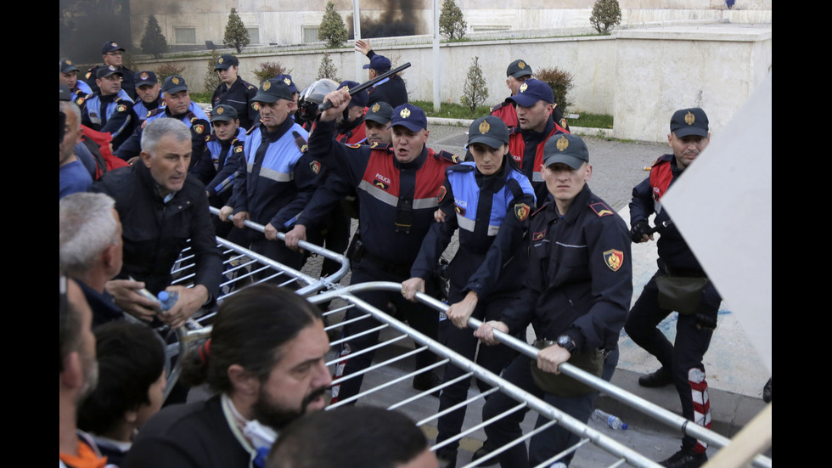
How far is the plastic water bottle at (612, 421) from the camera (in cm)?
461.3
